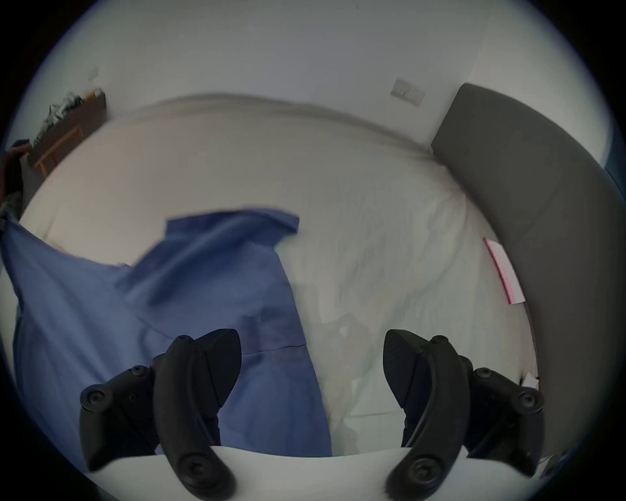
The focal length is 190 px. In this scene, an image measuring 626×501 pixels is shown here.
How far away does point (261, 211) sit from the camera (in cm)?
20.0

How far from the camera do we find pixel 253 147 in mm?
336

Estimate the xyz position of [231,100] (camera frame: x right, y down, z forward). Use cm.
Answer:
(-33.7, -61.7, 54.7)

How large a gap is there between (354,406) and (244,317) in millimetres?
144

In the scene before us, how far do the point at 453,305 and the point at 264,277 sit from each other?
27.8cm

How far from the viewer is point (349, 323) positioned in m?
0.179

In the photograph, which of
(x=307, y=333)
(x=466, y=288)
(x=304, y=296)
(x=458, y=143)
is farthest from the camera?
(x=458, y=143)

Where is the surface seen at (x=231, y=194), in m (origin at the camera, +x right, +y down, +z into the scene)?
(-0.118, -0.082, 0.244)

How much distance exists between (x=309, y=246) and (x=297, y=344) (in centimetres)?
11.6

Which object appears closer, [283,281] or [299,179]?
[283,281]

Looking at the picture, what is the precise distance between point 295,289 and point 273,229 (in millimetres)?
73

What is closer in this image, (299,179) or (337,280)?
(337,280)

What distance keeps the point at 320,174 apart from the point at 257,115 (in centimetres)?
37.1

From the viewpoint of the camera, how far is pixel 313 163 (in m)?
0.340

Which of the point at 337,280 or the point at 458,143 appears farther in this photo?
the point at 458,143

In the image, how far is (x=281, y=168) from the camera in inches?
12.09

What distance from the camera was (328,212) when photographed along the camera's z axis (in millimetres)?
266

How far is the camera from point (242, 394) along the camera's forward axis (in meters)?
0.117

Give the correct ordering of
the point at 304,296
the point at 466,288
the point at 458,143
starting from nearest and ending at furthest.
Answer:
the point at 304,296 → the point at 466,288 → the point at 458,143

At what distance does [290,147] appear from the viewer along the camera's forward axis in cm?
36.4

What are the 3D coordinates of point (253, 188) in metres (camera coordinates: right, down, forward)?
(-0.090, -0.094, 0.261)

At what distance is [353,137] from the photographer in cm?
50.3

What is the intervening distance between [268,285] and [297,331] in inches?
2.47
